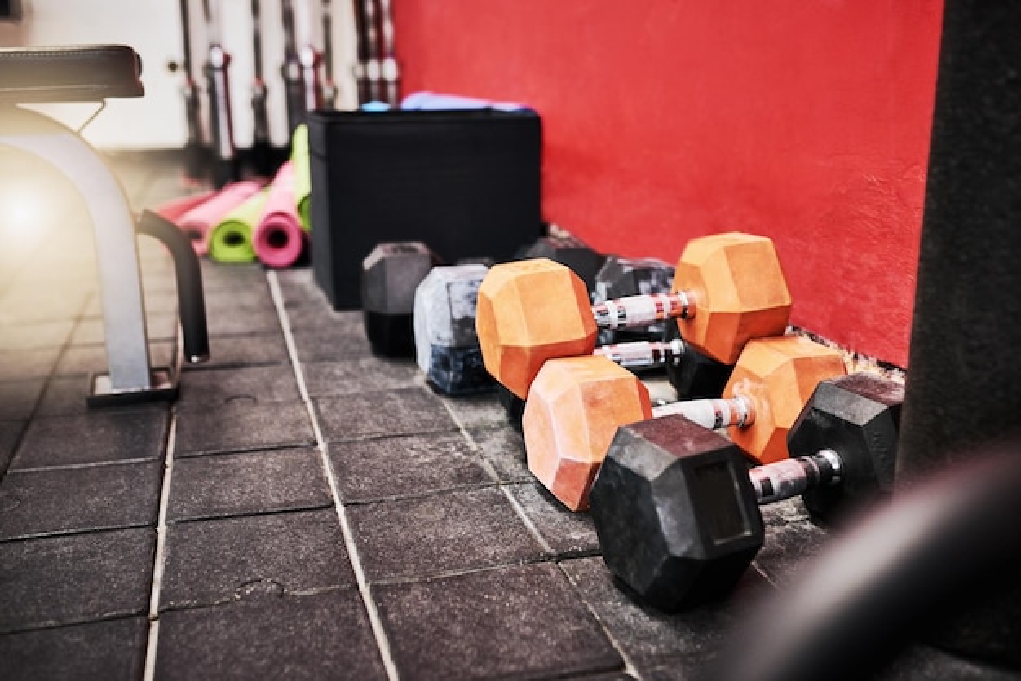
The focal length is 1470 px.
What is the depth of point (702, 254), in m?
1.699
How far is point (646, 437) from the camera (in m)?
1.412
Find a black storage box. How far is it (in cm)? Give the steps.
Position in the image: (419, 188)
Opposite edges: (312, 207), (540, 163)
Span in pixels = √((540 - 312)² + (207 - 163)²) = 232 px
Physical span ≈ 37.9 cm
Distance from the camera = focal length × physical span / span in pixels = 1470 × 37.9 / 232 = 240.1 cm
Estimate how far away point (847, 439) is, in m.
1.502
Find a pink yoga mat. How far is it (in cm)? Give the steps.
Position in the image: (279, 224)
Opposite edges: (278, 266), (284, 162)
Span in pixels = √((284 - 278)² + (266 - 162)²) = 104 px
Physical span ≈ 19.3 cm
Distance from the camera = focal length × physical span / span in pixels = 1470 × 19.3 / 104 = 272.8 cm
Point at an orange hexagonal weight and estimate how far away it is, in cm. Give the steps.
Position in the image: (578, 421)
Opposite edges: (548, 489), (605, 359)
Span in pixels = √((605 - 548)² + (489 - 359)²) = 142 px
Physical span ≈ 15.1 cm
Distance from the camera = focal length × physical span / span in pixels = 1470 × 15.1 / 142 = 156.3 cm
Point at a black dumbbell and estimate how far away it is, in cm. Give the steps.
Position in the image: (716, 494)
Opposite edges: (602, 546), (899, 419)
Span in pixels = √((899 - 602)² + (546 - 419)²) = 323 px
Physical span ≈ 30.9 cm
Distance from the camera = focal length × physical span / span in pixels = 1470 × 30.9 / 323 = 140.6 cm
